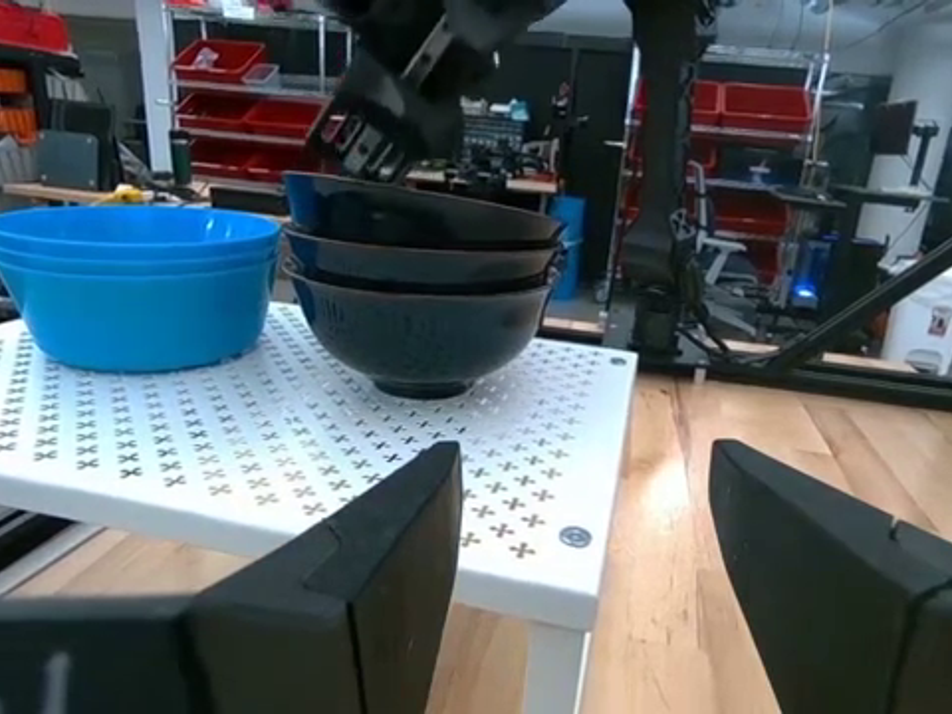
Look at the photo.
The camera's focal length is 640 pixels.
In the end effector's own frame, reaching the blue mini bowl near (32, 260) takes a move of 21.0 cm to the left, 0.8 cm up and 15.4 cm forward.
